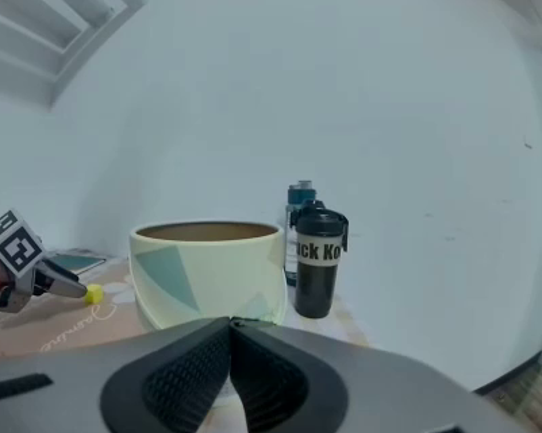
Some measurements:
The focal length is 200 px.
Give the 3D distance separating point [223, 344] and point [245, 385].
=> 0.024 meters
How far is point [222, 104] from where the picture was taken?
=> 0.583 meters
which one is more distant point [223, 344] or point [239, 203]
=> point [239, 203]
Compute the depth of point [179, 72] in camera coordinates.
=> 0.569 meters
What distance is point [237, 347] from the camera at?
=> 0.093 meters
Tell me the distance between the camera and point [406, 107].
=> 0.596 meters
